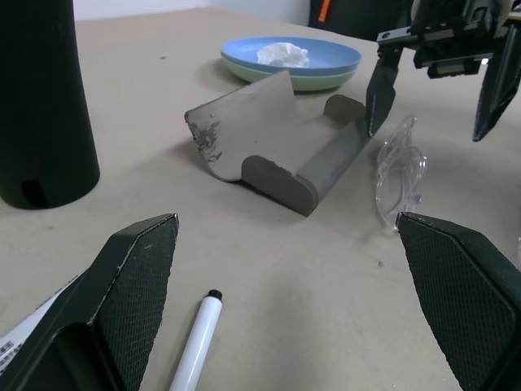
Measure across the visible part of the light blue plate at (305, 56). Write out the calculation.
Actual size ≈ 17.6 cm
Endpoints: (222, 49), (358, 61)
Apparent size = sqrt((358 - 222)^2 + (61 - 49)^2) = 137 px
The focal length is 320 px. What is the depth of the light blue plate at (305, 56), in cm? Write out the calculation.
Depth = focal length * actual size / apparent size = 320 * 17.6 / 137 = 41.1 cm
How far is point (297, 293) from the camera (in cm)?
16.1
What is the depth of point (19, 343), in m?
0.12
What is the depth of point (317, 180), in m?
0.20
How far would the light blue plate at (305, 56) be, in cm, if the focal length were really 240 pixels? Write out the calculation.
Depth = focal length * actual size / apparent size = 240 * 17.6 / 137 = 30.8 cm
